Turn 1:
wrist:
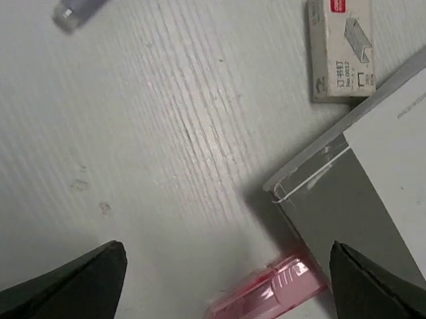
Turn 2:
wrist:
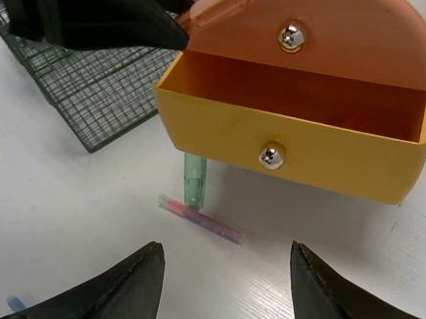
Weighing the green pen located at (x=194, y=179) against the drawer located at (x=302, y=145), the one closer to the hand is the drawer.
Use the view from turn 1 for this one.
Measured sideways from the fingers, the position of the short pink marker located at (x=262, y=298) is 1.6 cm right.
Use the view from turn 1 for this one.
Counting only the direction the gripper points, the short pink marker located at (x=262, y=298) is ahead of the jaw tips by 0.7 cm.
